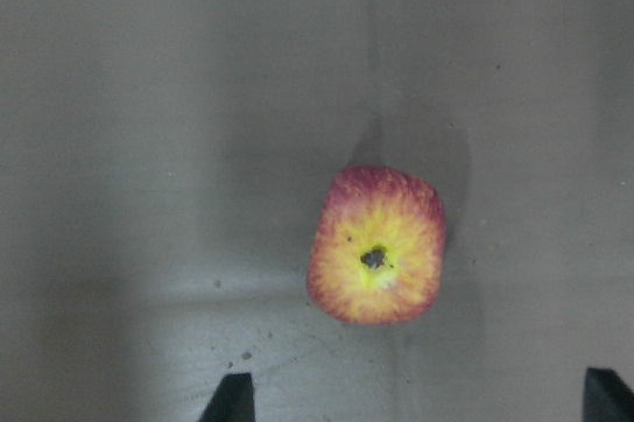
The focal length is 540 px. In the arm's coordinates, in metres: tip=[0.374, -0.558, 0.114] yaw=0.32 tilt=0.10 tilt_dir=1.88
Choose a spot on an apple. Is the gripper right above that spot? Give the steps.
Apple: at (377, 255)
Where the gripper would land: (400, 305)
Offset right in the picture ≈ -0.011 m
Offset up in the picture ≈ 0.033 m
Picture right, in the arm's axes = (cos(yaw), sin(yaw)) = (cos(0.32), sin(0.32)) = (0.949, 0.315)
Picture up, in the arm's axes = (-sin(yaw), cos(yaw)) = (-0.315, 0.949)
Move = offset right × picture right + offset up × picture up = -0.011 × (0.949, 0.315) + 0.033 × (-0.315, 0.949) = (-0.021, 0.028) m
Target = tip + move = (0.374, -0.558) + (-0.021, 0.028) = (0.353, -0.530) m
Length of the move = √((-0.021)² + 0.028²) = 0.035 m
Lined up (within 0.02 m)? 0.035 ≥ 0.02, so no
